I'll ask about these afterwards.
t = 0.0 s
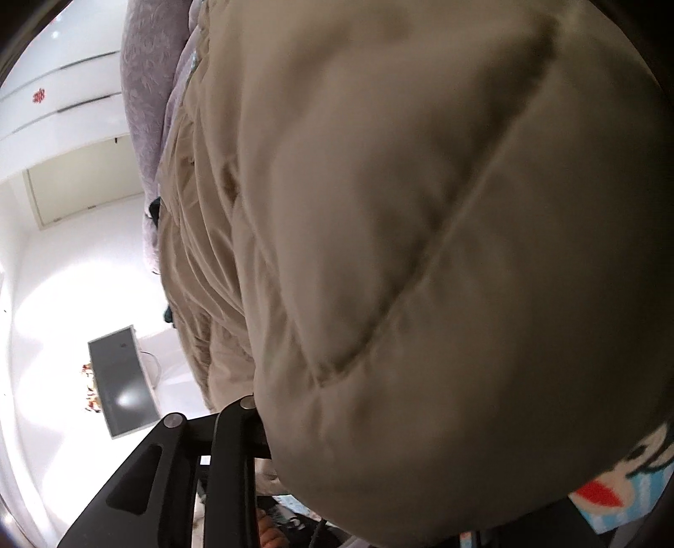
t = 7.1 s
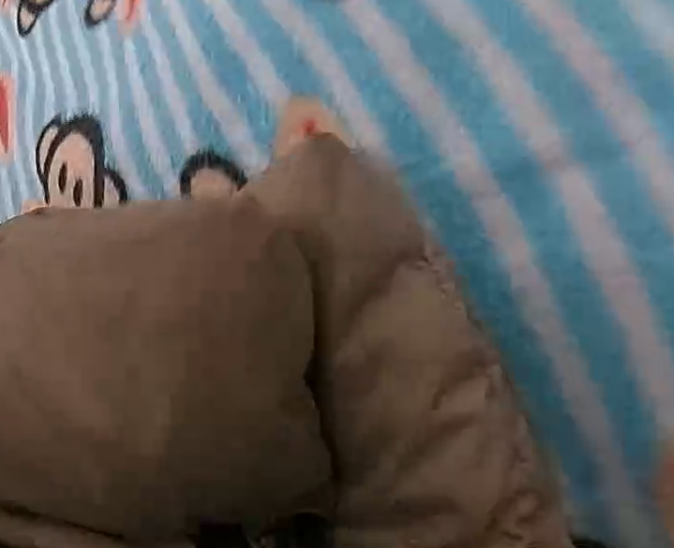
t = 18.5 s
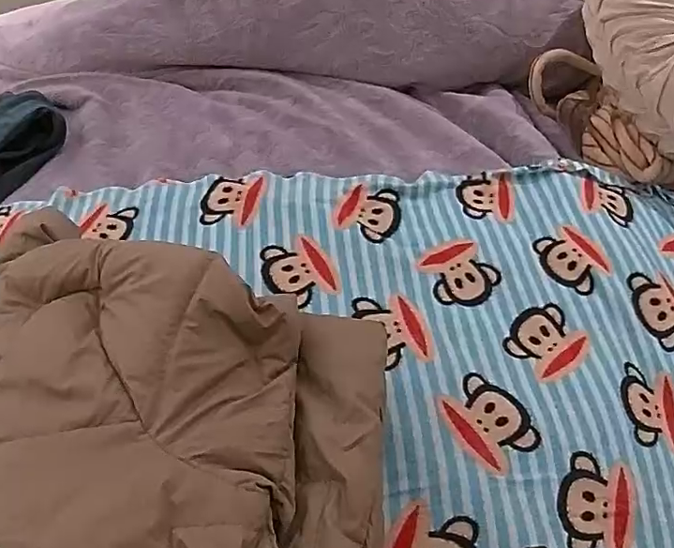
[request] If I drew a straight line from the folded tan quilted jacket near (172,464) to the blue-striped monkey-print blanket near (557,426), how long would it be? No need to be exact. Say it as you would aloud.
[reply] thirty centimetres
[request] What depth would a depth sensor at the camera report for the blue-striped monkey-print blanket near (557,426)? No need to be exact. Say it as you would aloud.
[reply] forty-four centimetres
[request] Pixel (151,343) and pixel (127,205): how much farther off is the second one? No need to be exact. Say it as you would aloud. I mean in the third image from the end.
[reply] fifty-four centimetres
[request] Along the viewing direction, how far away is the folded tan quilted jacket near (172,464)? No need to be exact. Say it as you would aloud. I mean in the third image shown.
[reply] thirty-two centimetres
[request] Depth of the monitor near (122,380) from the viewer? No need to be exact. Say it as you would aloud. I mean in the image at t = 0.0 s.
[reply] one hundred twenty-six centimetres
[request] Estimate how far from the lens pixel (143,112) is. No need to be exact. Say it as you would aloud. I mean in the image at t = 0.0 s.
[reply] forty-seven centimetres
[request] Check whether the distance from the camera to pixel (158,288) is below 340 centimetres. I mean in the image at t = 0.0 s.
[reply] yes
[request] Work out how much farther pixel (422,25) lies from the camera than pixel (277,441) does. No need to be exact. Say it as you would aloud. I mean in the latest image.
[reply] thirty-five centimetres
